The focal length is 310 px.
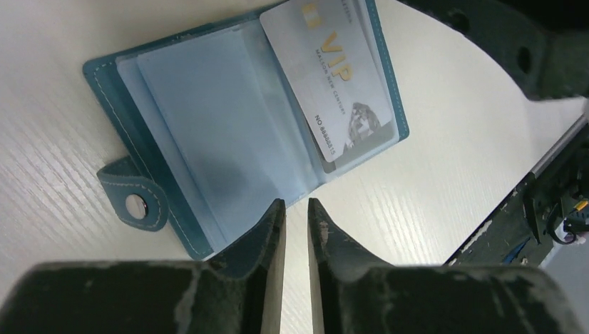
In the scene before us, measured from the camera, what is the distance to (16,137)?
12.2 centimetres

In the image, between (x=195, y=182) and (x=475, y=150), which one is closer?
(x=195, y=182)

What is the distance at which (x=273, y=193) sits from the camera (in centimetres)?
16.7

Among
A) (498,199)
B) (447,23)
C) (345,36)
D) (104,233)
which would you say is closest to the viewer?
(447,23)

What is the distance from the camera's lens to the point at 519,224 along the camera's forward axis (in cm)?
31.1

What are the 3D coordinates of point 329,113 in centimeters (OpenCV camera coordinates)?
(2.0, -3.0, 17.4)

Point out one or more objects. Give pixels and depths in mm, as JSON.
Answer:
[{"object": "teal card holder", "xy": [207, 136], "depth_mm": 145}, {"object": "silver VIP credit card", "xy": [334, 88], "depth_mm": 172}]

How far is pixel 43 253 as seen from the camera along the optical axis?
5.20 inches

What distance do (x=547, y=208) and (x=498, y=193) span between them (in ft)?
0.266

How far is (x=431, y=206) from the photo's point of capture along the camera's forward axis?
0.803 ft

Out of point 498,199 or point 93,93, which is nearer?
point 93,93

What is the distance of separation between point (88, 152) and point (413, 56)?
20.0 cm

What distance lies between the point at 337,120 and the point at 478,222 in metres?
0.193

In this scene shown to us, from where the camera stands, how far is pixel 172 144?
0.455ft

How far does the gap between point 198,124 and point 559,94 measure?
13.0 centimetres

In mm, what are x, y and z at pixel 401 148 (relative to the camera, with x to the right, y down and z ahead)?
(77, -13, 219)

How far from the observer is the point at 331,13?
0.163 meters

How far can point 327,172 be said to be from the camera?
0.183m
